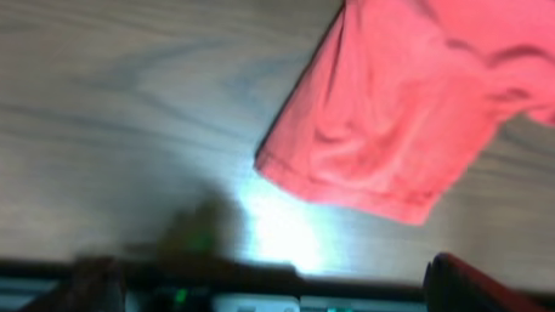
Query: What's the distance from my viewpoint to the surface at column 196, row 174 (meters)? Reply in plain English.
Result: The z-distance from the camera to the surface at column 196, row 174 is 0.326 m.
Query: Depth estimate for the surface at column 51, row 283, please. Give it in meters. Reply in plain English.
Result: The distance between the lens and the surface at column 51, row 283 is 0.331 m.
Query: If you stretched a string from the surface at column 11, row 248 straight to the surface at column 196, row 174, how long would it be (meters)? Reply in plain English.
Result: distance from the surface at column 11, row 248 to the surface at column 196, row 174 is roughly 0.176 m
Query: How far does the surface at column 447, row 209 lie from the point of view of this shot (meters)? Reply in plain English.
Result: The distance from the camera to the surface at column 447, row 209 is 0.339 m.
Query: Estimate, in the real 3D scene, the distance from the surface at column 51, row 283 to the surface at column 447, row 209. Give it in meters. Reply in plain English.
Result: Going straight from the surface at column 51, row 283 to the surface at column 447, row 209 covers 0.339 m.
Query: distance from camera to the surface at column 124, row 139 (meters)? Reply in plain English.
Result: By my estimate, the surface at column 124, row 139 is 0.316 m from the camera.
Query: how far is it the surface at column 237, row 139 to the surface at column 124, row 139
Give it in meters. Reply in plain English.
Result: The surface at column 124, row 139 lies at a distance from the surface at column 237, row 139 of about 0.091 m.
